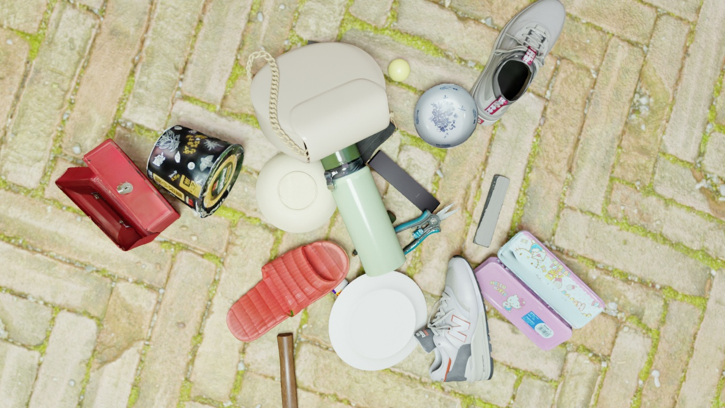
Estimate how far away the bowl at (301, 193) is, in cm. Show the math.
Edge pixels: (255, 198), (333, 198)
Real size across the line of sight ≈ 13.5 cm
Size in the image = 333 − 255 = 78 px
Focal length ≈ 520 px
Distance = focal length × real size / size in the image = 520 × 13.5 / 78 = 90.0 cm
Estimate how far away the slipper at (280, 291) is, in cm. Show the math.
Edge pixels: (227, 325), (342, 248)
Real size across the line of sight ≈ 23.9 cm
Size in the image = √((342 − 227)² + (325 − 248)²) = 138 px
Distance = focal length × real size / size in the image = 520 × 23.9 / 138 = 90.1 cm
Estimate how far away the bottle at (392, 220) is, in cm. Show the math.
Edge pixels: (392, 212), (355, 256)
Real size across the line of sight ≈ 10.5 cm
Size in the image = √((392 − 355)² + (256 − 212)²) = 57 px
Distance = focal length × real size / size in the image = 520 × 10.5 / 57 = 95.8 cm
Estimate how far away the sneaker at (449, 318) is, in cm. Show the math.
Edge pixels: (453, 257), (471, 382)
Real size across the line of sight ≈ 22.6 cm
Size in the image = √((471 − 453)² + (382 − 257)²) = 126 px
Distance = focal length × real size / size in the image = 520 × 22.6 / 126 = 93.3 cm
